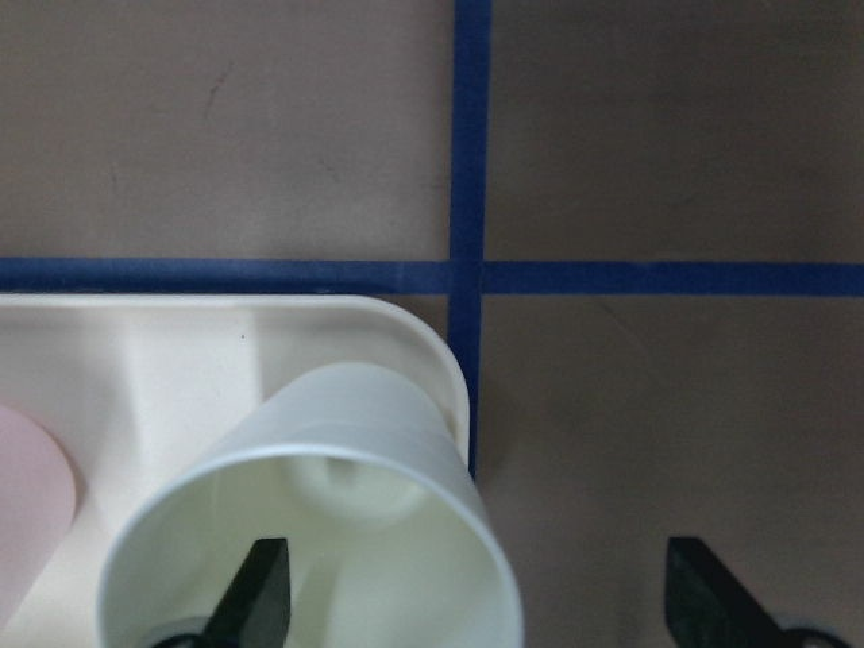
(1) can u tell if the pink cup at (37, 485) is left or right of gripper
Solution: left
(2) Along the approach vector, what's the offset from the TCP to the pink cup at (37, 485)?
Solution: about 1.2 centimeters
